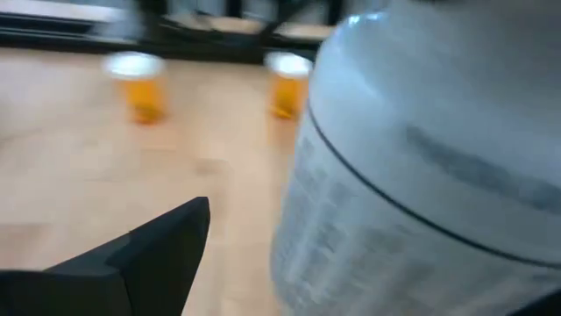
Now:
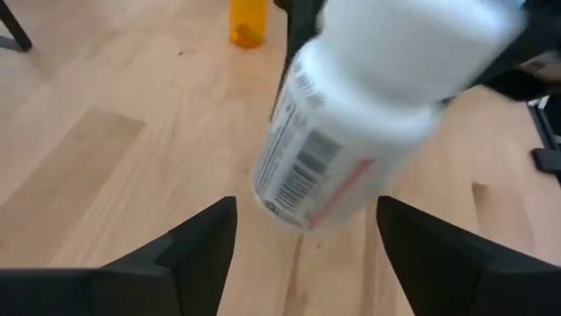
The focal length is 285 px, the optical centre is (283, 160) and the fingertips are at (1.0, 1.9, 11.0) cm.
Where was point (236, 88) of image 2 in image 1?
[141, 165]
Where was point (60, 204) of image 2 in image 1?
out of view
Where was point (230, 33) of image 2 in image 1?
[130, 114]
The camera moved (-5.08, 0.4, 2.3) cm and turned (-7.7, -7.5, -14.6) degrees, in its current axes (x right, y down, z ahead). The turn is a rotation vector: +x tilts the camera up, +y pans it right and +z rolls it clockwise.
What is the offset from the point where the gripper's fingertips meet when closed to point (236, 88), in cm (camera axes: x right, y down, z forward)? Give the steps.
Match in image 1: (141, 165)
Lens distortion: small
With the camera's turn undone = (141, 165) rotated by (7.7, 7.5, 14.6) degrees = (191, 98)
Disparity in x = 191 - 236 = -45 px
Pixels from centre = 191 - 283 = -92 px
Depth = (focal length * move right - pixels from centre * move ahead) / disparity = (285 * (-5.08) - (-92) * 2.3) / (-45) = (-1447.8 - (-211.6)) / (-45) = -1236.2 / (-45) = 27.5 cm
Right of the camera = (x - centre x) * depth / focal length = (236 - 283) * 27.5 / 285 = -4.5 cm
Down from the camera = (y - centre y) * depth / focal length = (88 - 160) * 27.5 / 285 = -6.9 cm
From the fingertips = (right, down, depth) - fingertips = (-4.5, -6.9, 27.5) - (1.0, 1.9, 11.0) = (-5.5, -8.8, 16.5) cm
If I closed now, would that point be between the fingertips? no
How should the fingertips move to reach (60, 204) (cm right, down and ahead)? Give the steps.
Match in image 1: out of view, so can't triangulate
Depth ~ 18.4 cm
Right of the camera ~ -14.6 cm
Down from the camera ~ 2.8 cm
From the fingertips = (right, down, depth) - fingertips = (-14.6, 2.8, 18.4) - (1.0, 1.9, 11.0) = (-15.6, 0.9, 7.4) cm
If I closed now, would that point be between the fingertips? no
